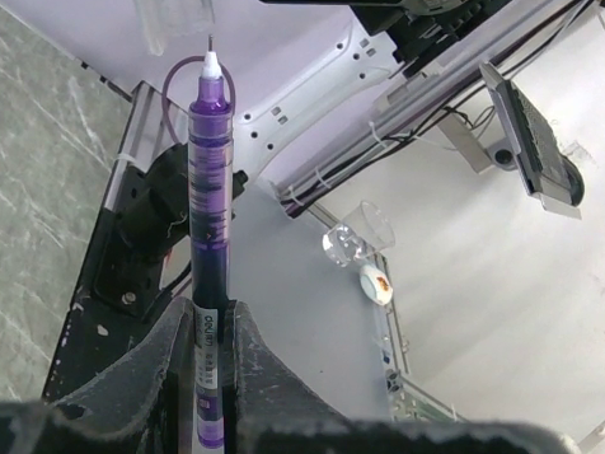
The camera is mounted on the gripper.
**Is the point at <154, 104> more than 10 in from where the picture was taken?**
Yes

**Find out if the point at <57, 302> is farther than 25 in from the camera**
No

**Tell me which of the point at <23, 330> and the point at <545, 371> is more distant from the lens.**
Between the point at <545, 371> and the point at <23, 330>, the one that lies farther from the camera is the point at <545, 371>.

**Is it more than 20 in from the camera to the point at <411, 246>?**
Yes

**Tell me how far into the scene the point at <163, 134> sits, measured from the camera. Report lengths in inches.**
Along the camera's viewing axis, the point at <163, 134> is 29.0 in out.

